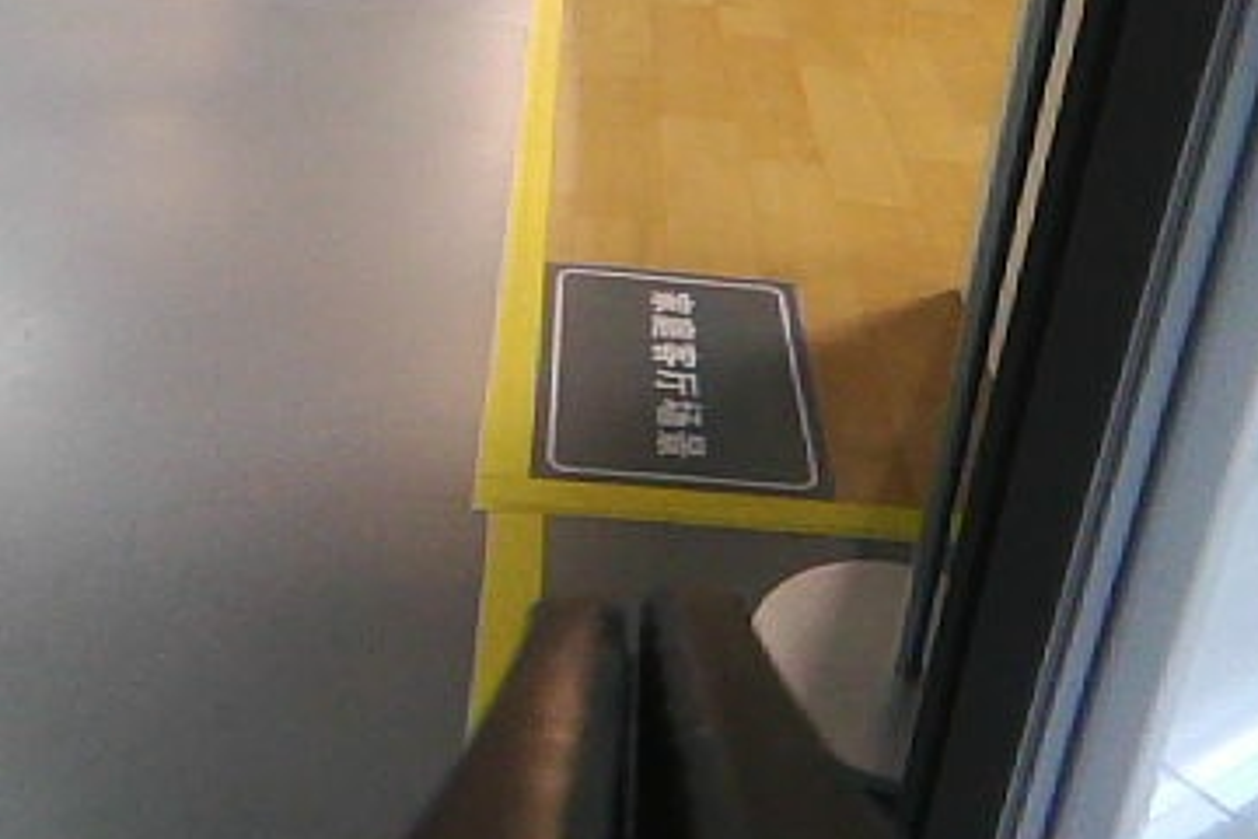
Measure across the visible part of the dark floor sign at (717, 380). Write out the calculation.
Physical span ~ 29.7 cm
Edge pixels: (546, 368), (811, 388)
Apparent span = sqrt((811 - 546)**2 + (388 - 368)**2) = 266 px
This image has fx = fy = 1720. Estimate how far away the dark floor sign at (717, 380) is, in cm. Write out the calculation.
Depth = focal length * physical span / apparent span = 1720 * 29.7 / 266 = 192.0 cm
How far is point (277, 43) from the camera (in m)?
2.70
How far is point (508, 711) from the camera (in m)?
0.10
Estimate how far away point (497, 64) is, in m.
2.70
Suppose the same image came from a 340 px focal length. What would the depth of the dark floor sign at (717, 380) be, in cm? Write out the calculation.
Depth = focal length * physical span / apparent span = 340 * 29.7 / 266 = 38.0 cm
